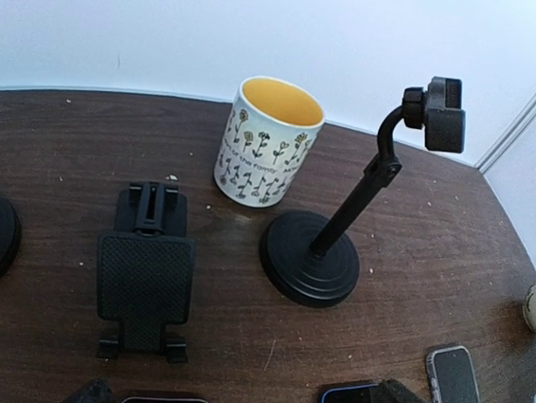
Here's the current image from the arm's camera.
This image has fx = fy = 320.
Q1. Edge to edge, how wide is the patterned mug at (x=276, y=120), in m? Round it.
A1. I'd put it at 0.08 m.

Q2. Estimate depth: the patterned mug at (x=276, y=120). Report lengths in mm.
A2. About 257 mm.

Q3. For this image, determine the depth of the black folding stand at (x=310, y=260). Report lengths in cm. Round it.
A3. It's roughly 31 cm from the lens.

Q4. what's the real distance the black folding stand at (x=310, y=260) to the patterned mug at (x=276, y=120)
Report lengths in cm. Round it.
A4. Estimated: 14 cm.

